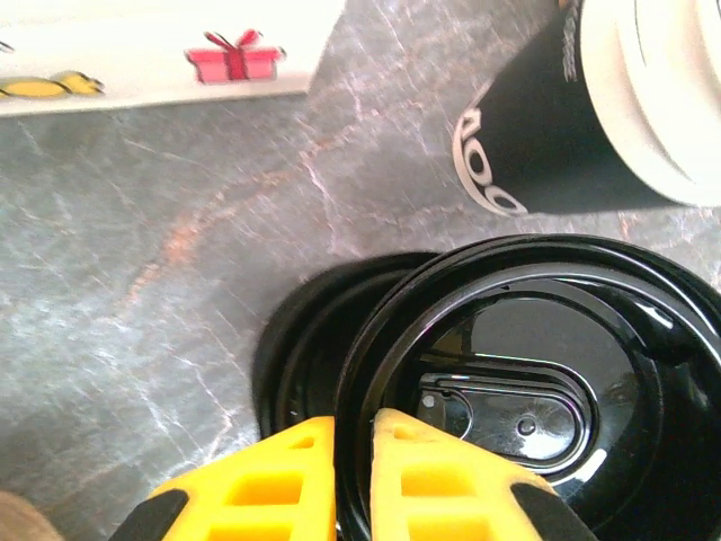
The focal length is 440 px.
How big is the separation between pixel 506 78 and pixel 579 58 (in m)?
0.05

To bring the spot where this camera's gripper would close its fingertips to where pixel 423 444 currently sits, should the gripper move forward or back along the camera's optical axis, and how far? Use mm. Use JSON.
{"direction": "back", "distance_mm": 19}

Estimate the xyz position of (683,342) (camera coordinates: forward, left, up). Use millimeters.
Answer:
(93, -69, -15)

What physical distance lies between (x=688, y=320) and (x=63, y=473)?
202 mm

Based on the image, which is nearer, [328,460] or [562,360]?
[328,460]

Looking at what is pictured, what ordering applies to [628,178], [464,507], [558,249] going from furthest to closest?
[628,178] > [558,249] > [464,507]

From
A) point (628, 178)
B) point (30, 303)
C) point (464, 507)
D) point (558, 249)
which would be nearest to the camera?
point (464, 507)

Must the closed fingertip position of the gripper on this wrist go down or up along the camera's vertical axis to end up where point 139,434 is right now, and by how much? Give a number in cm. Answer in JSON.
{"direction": "down", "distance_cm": 2.9}

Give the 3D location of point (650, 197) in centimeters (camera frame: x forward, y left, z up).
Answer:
(12.7, -8.6, 2.1)

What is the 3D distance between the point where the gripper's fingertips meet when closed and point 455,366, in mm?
28

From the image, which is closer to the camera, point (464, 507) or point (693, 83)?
point (464, 507)

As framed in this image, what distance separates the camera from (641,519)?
100 mm

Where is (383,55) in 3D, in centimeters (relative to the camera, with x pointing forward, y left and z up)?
(20.1, -1.3, 9.8)

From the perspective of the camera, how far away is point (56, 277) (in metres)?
0.17

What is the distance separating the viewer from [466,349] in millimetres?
103

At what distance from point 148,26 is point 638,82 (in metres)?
0.13

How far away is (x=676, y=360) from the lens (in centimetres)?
9.5

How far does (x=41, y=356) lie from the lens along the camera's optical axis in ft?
0.53

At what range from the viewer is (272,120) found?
0.19 metres

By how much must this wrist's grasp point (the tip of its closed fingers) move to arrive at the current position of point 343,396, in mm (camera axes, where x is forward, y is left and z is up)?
(-5, 4, 10)

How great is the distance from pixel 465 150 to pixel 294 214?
0.08m

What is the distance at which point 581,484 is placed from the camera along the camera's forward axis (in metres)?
0.11

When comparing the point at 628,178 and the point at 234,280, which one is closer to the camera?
the point at 628,178

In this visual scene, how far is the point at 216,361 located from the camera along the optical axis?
17.9 cm

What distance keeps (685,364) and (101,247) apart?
18.6cm

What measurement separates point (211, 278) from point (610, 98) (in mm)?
148

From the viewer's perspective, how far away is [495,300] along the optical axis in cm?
10.0
